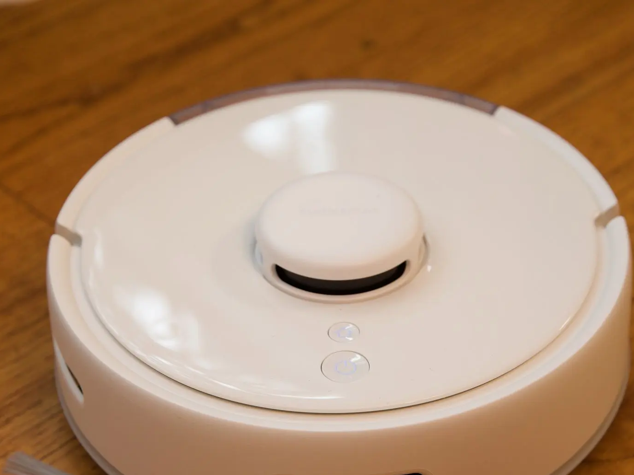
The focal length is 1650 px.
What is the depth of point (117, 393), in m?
0.662
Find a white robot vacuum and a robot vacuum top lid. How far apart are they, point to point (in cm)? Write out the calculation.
White robot vacuum: at (340, 314), depth ≈ 68.8 cm
Robot vacuum top lid: at (340, 248), depth ≈ 68.6 cm
Gap in the image plane ≈ 2.7 cm
Depth gap = 68.8 − 68.6 = 0.2 cm
Total distance = √(gap in the image plane² + depth gap²) = √(2.7² + 0.2²) = 2.7 cm
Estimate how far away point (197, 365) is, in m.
0.661
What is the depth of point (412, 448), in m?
0.646
